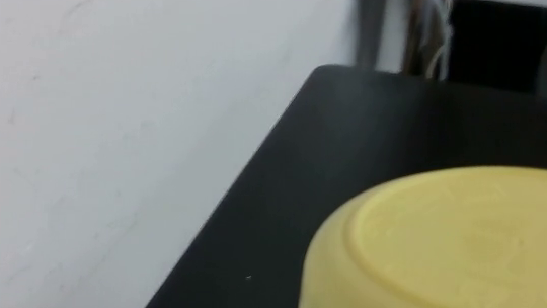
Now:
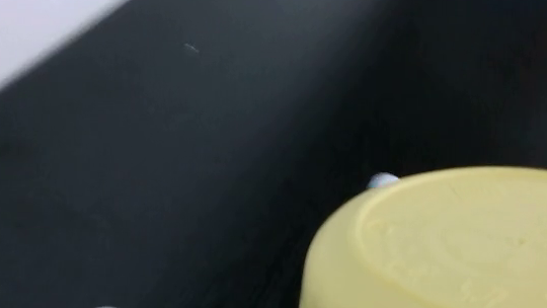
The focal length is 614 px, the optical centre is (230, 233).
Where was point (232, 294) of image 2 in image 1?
out of view
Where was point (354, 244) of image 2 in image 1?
moved
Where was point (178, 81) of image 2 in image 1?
[253, 305]
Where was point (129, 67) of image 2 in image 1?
[211, 305]
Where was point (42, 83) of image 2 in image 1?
out of view
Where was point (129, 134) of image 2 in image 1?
out of view
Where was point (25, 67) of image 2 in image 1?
out of view
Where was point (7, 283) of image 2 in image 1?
out of view
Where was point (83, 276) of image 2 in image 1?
out of view
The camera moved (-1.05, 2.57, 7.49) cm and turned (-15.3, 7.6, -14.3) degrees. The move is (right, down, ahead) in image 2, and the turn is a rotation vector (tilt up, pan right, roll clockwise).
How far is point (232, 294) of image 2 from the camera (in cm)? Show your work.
Match in image 1: out of view, so can't triangulate
Depth by eye ≈ 32.3 cm
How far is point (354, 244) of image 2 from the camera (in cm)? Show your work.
Match in image 1: it moved, so can't triangulate
Depth by eye ≈ 8.7 cm
